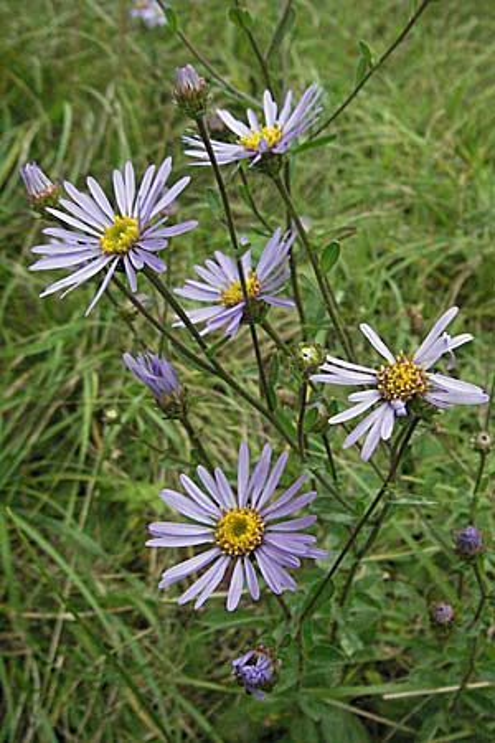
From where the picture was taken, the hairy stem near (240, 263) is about 296 millimeters away.
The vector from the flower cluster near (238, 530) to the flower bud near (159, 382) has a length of 38 millimeters.
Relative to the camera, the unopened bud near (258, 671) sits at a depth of 307 millimeters.
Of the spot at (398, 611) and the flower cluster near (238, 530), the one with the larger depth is the spot at (398, 611).
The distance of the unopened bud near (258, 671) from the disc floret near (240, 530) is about 31 millimeters.
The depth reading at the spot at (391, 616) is 397 millimeters.
